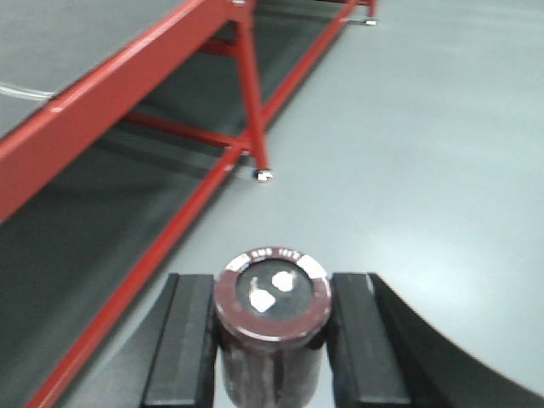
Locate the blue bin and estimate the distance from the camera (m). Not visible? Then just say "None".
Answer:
None
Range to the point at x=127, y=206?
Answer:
I'd estimate 1.5 metres.
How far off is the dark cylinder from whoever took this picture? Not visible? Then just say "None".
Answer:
It's 0.1 metres away.
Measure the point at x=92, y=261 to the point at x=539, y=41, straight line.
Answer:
roughly 2.3 metres
